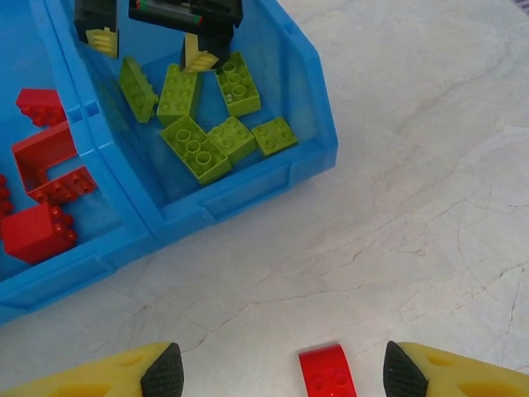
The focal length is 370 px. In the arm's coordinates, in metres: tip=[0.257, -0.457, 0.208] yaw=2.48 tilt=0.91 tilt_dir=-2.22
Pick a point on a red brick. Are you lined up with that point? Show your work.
Red brick: pixel (329, 383)
Going straight down, the gripper lands at: (287, 387)
Offset right in the image ≈ 0.028 m
Offset up in the image ≈ 0.002 m
Image right, in the arm's axes = (cos(yaw), sin(yaw)) = (cos(2.48), sin(2.48)) = (-0.789, 0.614)
Image up, in the arm's axes = (-sin(yaw), cos(yaw)) = (-0.614, -0.789)
Move = offset right × image right + offset up × image up = 0.028 × (-0.789, 0.614) + 0.002 × (-0.614, -0.789) = (-0.023, 0.016) m
New position = tip + move = (0.257, -0.457) + (-0.023, 0.016) = (0.234, -0.441) m
Length of the move = √((-0.023)² + 0.016²) = 0.028 m
Lined up (within 0.02 m)? 0.028 ≥ 0.02, so no
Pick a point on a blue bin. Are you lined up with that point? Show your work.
Blue bin: pixel (239, 191)
Going straight down, the gripper lands at: (287, 387)
Offset right in the image ≈ -0.033 m
Offset up in the image ≈ 0.130 m
Image right, in the arm's axes = (cos(yaw), sin(yaw)) = (cos(2.48), sin(2.48)) = (-0.789, 0.614)
Image up, in the arm's axes = (-sin(yaw), cos(yaw)) = (-0.614, -0.789)
Move = offset right × image right + offset up × image up = -0.033 × (-0.789, 0.614) + 0.130 × (-0.614, -0.789) = (-0.054, -0.123) m
New position = tip + move = (0.257, -0.457) + (-0.054, -0.123) = (0.203, -0.580) m
Length of the move = √((-0.054)² + (-0.123)²) = 0.134 m
Lined up (within 0.02 m)? 0.134 ≥ 0.02, so no
